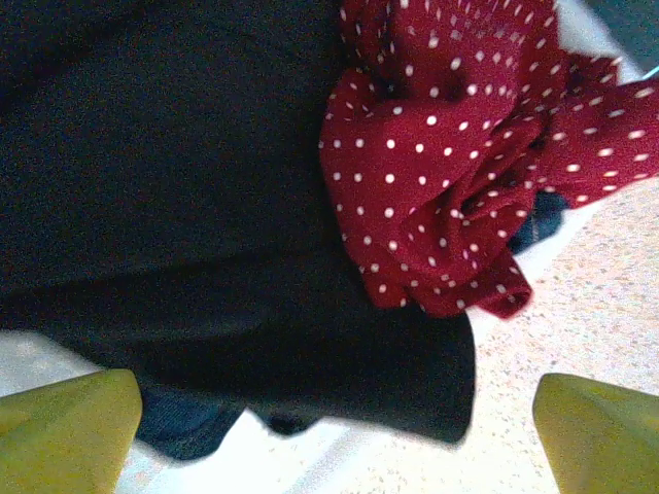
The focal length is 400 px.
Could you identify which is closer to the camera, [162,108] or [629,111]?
[162,108]

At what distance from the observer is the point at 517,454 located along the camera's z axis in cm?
27.8

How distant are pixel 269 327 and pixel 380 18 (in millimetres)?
129

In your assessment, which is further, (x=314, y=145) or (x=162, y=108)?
(x=314, y=145)

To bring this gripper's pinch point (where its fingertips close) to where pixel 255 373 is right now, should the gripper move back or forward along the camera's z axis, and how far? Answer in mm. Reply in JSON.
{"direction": "forward", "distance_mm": 43}

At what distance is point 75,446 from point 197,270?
68 millimetres

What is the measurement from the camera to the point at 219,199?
0.14 meters

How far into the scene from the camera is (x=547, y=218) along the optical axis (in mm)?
179

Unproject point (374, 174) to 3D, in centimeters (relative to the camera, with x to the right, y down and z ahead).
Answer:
(1.6, -2.6, 14.4)

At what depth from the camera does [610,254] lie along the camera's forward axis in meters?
0.33

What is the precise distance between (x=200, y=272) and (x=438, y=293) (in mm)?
95

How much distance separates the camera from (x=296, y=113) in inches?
6.35

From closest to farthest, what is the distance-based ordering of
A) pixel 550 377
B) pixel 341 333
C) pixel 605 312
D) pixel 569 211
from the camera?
pixel 550 377
pixel 341 333
pixel 569 211
pixel 605 312

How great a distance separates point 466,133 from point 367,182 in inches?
1.54

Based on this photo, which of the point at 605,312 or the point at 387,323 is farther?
the point at 605,312

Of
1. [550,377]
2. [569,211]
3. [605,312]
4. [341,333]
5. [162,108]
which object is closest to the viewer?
[550,377]

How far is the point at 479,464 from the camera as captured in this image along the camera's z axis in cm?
27.2

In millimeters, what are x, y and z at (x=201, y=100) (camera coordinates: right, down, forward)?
(-45, -52, 141)

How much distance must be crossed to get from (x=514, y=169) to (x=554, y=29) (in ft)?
0.38

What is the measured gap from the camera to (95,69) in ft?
0.41

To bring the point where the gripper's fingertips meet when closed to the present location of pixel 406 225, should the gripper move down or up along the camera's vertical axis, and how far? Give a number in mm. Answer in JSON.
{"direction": "up", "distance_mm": 42}

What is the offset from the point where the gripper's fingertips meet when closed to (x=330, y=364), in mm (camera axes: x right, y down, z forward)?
(-1, 9, 54)

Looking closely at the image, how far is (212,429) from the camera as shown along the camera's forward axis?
0.16 meters

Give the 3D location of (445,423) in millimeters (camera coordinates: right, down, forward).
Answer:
(42, 64, 145)

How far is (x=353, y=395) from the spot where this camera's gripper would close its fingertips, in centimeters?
5.2

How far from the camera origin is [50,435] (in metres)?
0.07

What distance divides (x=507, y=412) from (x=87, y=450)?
0.924ft
